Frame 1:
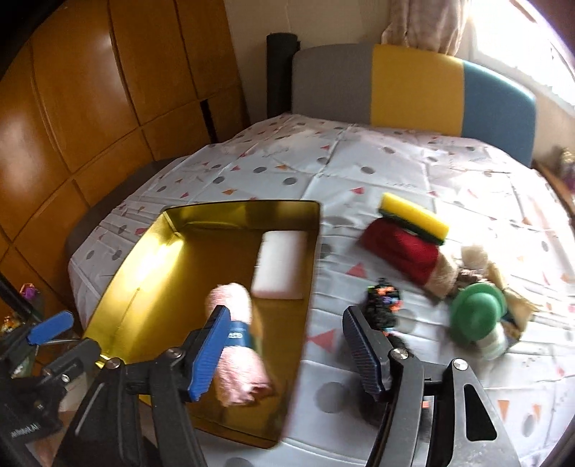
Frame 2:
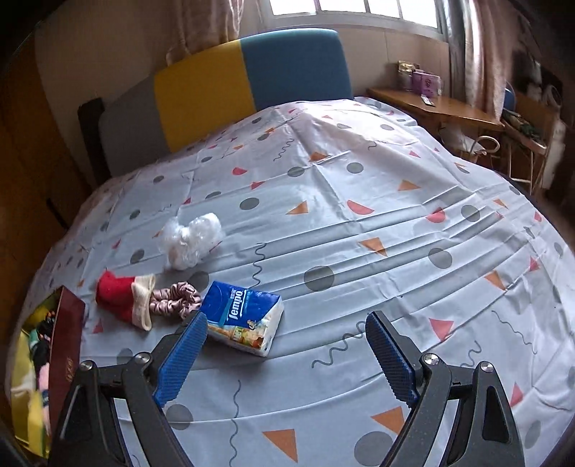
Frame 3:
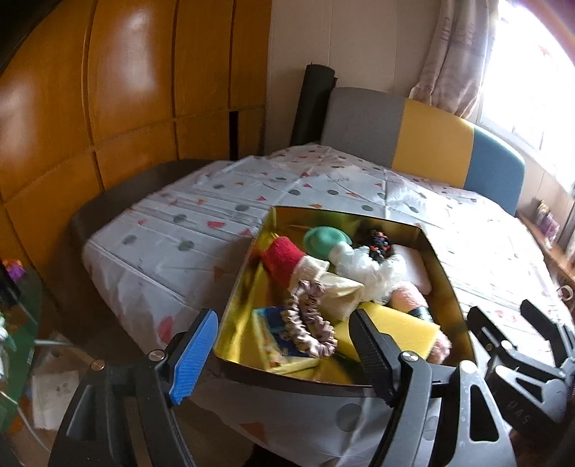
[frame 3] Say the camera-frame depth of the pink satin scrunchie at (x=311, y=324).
Around 21.0 cm.

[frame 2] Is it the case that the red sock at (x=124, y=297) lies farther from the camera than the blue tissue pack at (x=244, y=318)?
yes

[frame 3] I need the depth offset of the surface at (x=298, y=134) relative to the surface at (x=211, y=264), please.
Estimated 77.5 cm.

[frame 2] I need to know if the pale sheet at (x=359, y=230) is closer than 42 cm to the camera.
yes

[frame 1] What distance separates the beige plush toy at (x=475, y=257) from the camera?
I'd say 21.1 cm.

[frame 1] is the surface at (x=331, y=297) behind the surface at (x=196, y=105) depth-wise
no

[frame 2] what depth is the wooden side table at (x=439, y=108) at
It's 53.9 cm away.

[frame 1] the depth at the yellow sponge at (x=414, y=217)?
Roughly 23.5 cm.

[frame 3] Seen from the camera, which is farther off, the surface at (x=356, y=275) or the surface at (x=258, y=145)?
It's the surface at (x=258, y=145).

